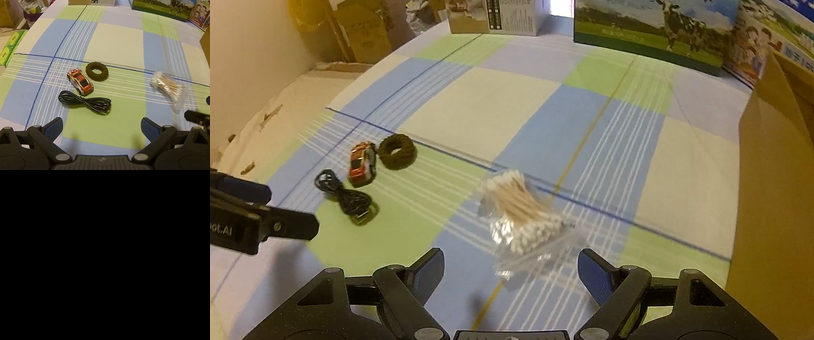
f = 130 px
Tell me the distance between the camera and the red toy car at [80, 84].
Answer:
Roughly 25 centimetres.
Going by depth from the camera, is pixel [169, 61] the nearer one relative to pixel [14, 18]? Write 1 for yes and 0 for no.
Answer:
1
Which is at less depth: pixel [182, 3] or pixel [118, 147]?
Answer:
Pixel [118, 147].
Tell me the distance between the camera and pixel [160, 92].
Answer:
Roughly 28 centimetres.
How far off is pixel [76, 130] from whoever took this picture?
Answer:
Roughly 22 centimetres.
What's the 3D distance pixel [77, 21] to the red toy car at [80, 84]?
Answer:
Roughly 25 centimetres.
For this image, is pixel [77, 21] less than 57 centimetres away from the camera? Write 1 for yes and 0 for no.
Answer:
1
